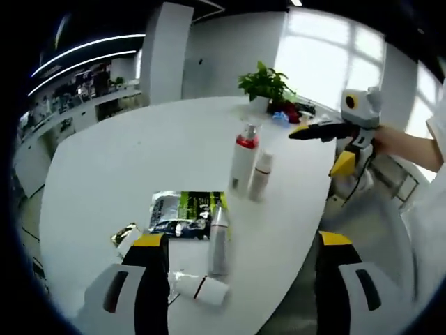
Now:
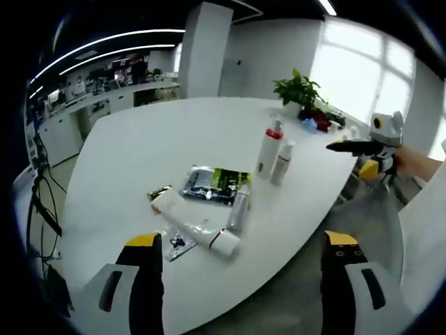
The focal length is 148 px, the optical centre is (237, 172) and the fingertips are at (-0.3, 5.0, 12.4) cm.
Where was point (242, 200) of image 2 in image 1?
[221, 234]
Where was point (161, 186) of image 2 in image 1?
[124, 226]
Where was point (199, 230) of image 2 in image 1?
[180, 276]
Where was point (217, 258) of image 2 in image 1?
[206, 307]
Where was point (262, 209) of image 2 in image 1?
[245, 235]
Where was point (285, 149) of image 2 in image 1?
[262, 160]
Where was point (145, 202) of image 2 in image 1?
[110, 248]
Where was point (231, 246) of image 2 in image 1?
[219, 296]
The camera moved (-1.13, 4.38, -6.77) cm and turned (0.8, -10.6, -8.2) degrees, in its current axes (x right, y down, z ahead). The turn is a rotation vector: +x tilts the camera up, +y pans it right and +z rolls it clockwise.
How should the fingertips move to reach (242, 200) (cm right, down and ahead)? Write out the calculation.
In image 1: (221, 234)
Lens distortion: too large to triangulate
Depth ~ 28.4 cm
Right of the camera ~ 1.2 cm
Down from the camera ~ 5.5 cm
Offset = (right, down, depth) - fingertips = (1.2, 5.5, 28.4) - (-0.3, 5.0, 12.4) = (1.5, 0.5, 16.0) cm
Between the fingers? no
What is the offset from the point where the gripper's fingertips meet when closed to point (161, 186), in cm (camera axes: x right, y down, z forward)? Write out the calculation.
In image 1: (124, 226)
Lens distortion: too large to triangulate
Depth ~ 31.4 cm
Right of the camera ~ -17.8 cm
Down from the camera ~ 3.4 cm
Offset = (right, down, depth) - fingertips = (-17.8, 3.4, 31.4) - (-0.3, 5.0, 12.4) = (-17.5, -1.6, 19.0) cm
Between the fingers? no
